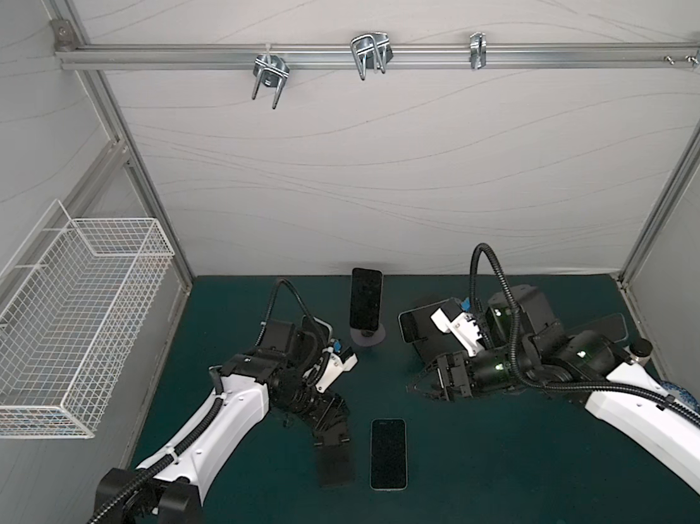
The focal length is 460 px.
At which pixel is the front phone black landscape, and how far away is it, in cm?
(391, 460), 90.0 cm
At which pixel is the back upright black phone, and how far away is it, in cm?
(365, 295), 105.5 cm
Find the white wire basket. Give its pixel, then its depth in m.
(49, 348), 0.699 m
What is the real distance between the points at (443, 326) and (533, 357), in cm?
15.3
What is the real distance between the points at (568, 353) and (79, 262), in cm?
79.5
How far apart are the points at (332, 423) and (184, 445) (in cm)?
34.3
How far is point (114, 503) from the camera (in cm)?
41.1
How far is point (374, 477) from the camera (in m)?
0.89
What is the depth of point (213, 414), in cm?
52.0
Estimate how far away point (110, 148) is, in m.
0.92
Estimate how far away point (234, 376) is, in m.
0.60
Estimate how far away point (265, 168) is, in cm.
102.2
